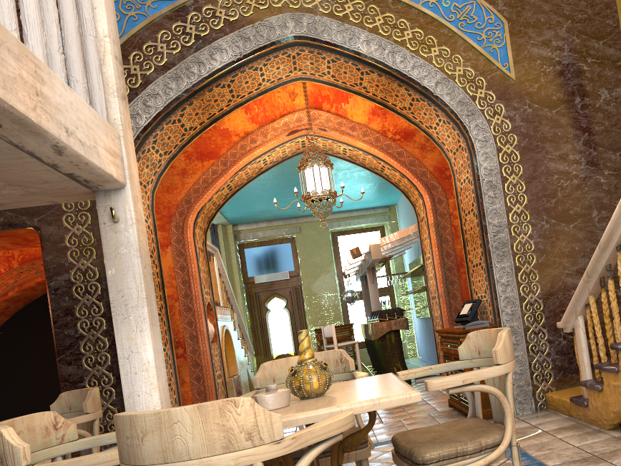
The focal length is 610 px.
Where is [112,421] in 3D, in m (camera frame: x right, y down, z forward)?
(-1.82, 1.83, 6.40)

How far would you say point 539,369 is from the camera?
6.35 metres

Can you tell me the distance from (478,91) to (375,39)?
126cm

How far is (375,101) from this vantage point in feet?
26.0

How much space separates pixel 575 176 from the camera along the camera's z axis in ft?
21.9

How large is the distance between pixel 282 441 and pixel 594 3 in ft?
22.7

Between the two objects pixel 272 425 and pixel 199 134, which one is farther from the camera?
pixel 199 134

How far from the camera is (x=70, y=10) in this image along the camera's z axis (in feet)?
13.9

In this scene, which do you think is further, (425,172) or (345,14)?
(425,172)

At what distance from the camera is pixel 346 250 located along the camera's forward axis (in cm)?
1776

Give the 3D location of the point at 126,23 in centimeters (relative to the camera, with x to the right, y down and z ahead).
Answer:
(-177, -204, 698)

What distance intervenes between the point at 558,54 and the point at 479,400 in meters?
5.02

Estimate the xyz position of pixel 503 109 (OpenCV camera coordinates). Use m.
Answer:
(2.13, -1.42, 6.79)

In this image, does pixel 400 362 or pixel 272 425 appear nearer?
pixel 272 425

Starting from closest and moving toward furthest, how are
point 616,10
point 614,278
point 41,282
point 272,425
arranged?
point 272,425, point 614,278, point 616,10, point 41,282

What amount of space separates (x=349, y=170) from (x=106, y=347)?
24.5 ft

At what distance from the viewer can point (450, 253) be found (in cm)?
975

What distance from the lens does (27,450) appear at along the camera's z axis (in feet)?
8.35

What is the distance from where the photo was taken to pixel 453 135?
23.6 feet

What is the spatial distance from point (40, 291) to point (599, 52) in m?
8.61

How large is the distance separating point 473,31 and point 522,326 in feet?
11.1

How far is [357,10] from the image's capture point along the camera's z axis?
6.99 meters

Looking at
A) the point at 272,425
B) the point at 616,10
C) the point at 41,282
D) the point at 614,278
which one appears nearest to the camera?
the point at 272,425
